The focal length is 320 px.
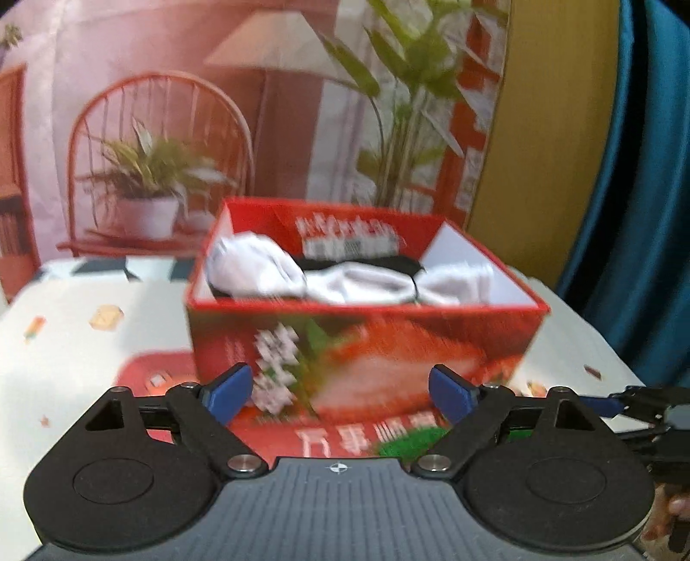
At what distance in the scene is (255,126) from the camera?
527mm

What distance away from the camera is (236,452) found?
0.06 metres

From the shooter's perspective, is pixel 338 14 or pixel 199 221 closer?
pixel 338 14

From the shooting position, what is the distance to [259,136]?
540 mm

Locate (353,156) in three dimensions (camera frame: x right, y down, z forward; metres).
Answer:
(0.029, -0.268, 0.603)

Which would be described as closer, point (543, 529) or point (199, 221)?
point (543, 529)

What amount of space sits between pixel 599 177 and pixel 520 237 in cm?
26.6

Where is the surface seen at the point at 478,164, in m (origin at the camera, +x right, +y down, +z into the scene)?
(0.321, -0.293, 0.658)

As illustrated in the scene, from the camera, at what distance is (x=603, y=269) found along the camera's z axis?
0.56m

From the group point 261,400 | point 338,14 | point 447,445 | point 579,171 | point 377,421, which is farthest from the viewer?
point 579,171

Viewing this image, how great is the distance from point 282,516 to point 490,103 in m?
0.79

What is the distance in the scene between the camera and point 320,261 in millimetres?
340

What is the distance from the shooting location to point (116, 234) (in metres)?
0.56

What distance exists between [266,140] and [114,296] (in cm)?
38.1

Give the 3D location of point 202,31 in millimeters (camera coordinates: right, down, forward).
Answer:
(-244, -463, 396)

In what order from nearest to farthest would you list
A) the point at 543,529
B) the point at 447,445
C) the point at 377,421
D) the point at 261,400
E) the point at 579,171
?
the point at 543,529 < the point at 447,445 < the point at 261,400 < the point at 377,421 < the point at 579,171

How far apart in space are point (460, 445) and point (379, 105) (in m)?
0.63

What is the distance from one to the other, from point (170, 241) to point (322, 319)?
20.93 inches

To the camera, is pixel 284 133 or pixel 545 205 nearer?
pixel 284 133

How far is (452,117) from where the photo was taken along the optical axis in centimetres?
58.9

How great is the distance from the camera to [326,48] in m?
0.47

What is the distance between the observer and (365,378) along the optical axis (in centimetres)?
24.4
